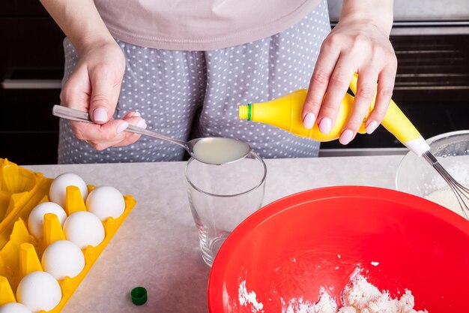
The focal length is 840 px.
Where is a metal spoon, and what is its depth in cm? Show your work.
Location: (192, 147)
Endpoints: (52, 109), (244, 156)
Size in the image = sqrt((244 - 52)^2 + (156 - 109)^2) = 198 px
Physical size ≈ 20.4 cm
Distance = focal length * physical size / size in the image = 840 * 20.4 / 198 = 86.5 cm
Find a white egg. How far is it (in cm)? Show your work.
Location: (63, 260)
Endpoints: (42, 258), (84, 260)
Size in the image = sqrt((84 - 42)^2 + (260 - 258)^2) = 42 px
Physical size ≈ 4.1 cm
Distance = focal length * physical size / size in the image = 840 * 4.1 / 42 = 82.0 cm
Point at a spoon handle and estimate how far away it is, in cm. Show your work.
Location: (130, 128)
Endpoints: (52, 109), (187, 145)
Size in the image = sqrt((187 - 52)^2 + (145 - 109)^2) = 140 px
Physical size ≈ 13.9 cm
Distance = focal length * physical size / size in the image = 840 * 13.9 / 140 = 83.4 cm
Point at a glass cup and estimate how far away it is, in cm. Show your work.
Location: (222, 198)
Endpoints: (201, 254), (251, 151)
Size in the image = sqrt((251 - 201)^2 + (254 - 151)^2) = 114 px
Physical size ≈ 11.3 cm
Distance = focal length * physical size / size in the image = 840 * 11.3 / 114 = 83.3 cm
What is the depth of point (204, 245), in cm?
84.4
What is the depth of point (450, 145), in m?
0.916
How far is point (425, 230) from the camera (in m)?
0.785
